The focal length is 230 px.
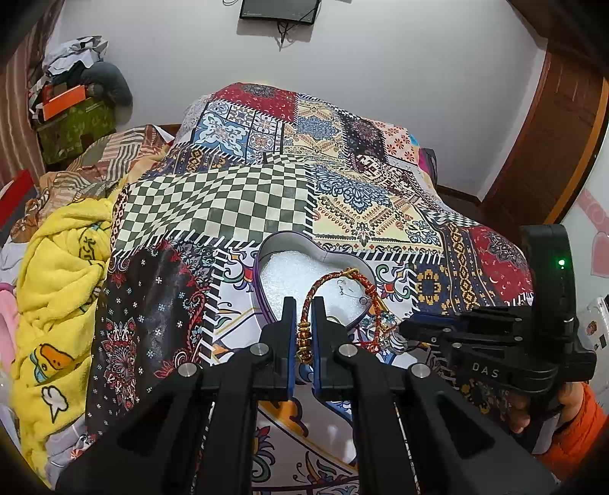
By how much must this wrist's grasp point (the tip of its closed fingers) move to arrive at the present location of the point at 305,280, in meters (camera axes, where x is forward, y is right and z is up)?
(0.055, 0.000, 0.007)

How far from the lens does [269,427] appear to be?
115 mm

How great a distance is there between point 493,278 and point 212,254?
367mm

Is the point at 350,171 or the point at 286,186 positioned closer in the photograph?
the point at 286,186

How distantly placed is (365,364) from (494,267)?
0.335 m

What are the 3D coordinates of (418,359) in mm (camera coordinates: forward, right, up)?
(173, 101, -102)

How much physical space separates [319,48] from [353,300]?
1386 millimetres

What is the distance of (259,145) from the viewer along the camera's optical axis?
506 mm

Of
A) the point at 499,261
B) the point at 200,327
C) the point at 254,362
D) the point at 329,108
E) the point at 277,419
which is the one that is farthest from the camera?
the point at 329,108

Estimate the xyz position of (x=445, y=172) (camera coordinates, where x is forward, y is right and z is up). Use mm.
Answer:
(1640, 1170, 612)

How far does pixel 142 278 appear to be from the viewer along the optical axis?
185 mm

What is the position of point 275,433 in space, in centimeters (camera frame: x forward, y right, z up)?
(11.2, -2.0, -12.0)

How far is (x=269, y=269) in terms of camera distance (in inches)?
7.28

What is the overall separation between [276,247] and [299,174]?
0.138 m

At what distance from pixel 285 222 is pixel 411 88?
1.501m

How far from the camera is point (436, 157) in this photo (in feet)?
5.028

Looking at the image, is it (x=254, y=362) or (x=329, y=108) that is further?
(x=329, y=108)

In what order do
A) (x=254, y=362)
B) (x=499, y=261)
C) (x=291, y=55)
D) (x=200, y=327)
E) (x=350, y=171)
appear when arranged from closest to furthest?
(x=254, y=362) → (x=200, y=327) → (x=499, y=261) → (x=350, y=171) → (x=291, y=55)

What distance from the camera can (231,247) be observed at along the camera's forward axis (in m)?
0.213

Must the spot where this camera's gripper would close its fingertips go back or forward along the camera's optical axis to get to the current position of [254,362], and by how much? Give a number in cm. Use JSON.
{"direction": "back", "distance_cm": 6.0}

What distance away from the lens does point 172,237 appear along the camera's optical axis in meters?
0.190

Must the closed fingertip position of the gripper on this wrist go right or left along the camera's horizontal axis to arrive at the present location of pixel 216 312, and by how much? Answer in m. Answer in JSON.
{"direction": "left", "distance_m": 0.067}

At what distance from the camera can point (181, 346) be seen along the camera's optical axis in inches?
5.92

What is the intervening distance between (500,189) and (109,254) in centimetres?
244.6

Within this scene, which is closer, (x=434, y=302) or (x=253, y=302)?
(x=253, y=302)

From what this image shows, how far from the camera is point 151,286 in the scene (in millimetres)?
171

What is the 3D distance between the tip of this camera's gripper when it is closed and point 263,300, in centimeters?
4.1
